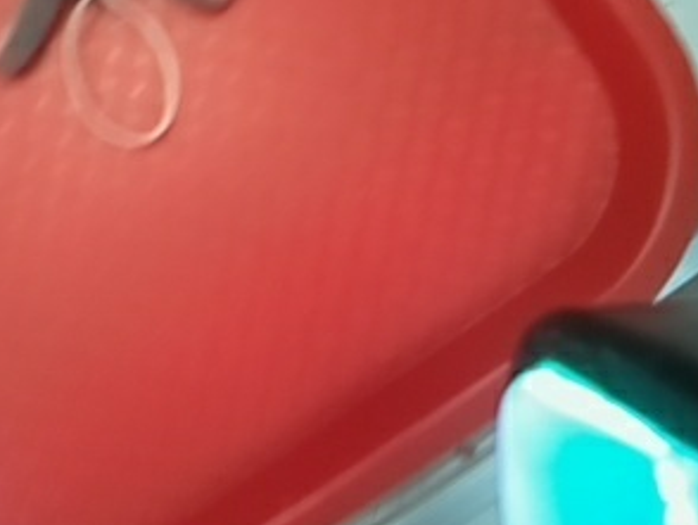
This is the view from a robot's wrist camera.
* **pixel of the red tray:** (407, 191)
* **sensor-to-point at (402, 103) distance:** 210 mm
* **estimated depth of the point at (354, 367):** 212 mm
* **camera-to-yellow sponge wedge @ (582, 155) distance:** Can't see any yellow sponge wedge
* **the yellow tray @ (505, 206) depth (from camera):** Not visible
